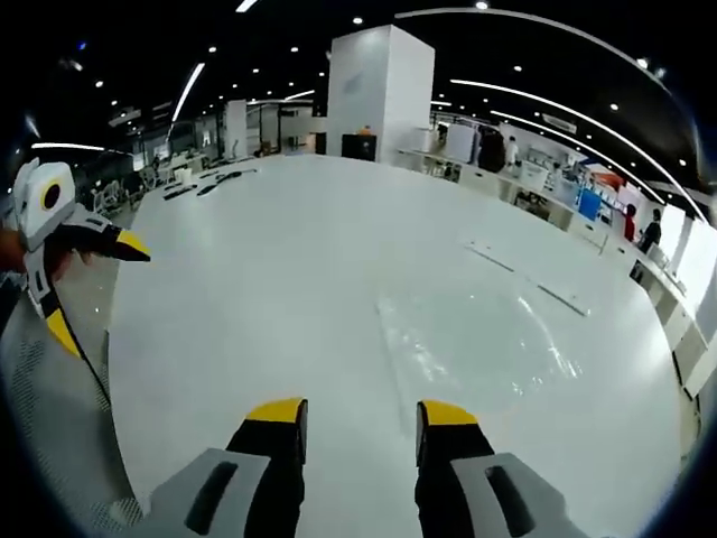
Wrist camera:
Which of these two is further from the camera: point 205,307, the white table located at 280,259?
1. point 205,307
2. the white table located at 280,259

2

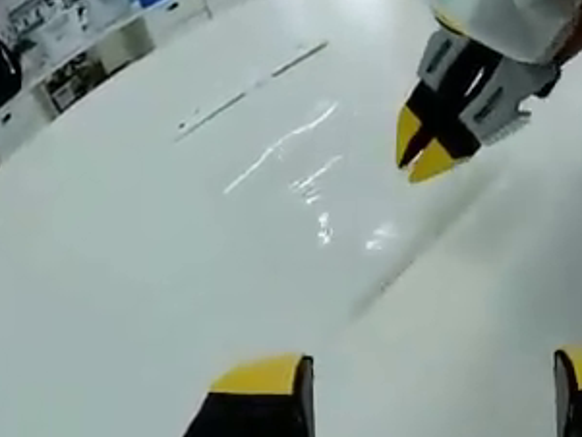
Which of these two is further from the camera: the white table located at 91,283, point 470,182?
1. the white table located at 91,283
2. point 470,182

1

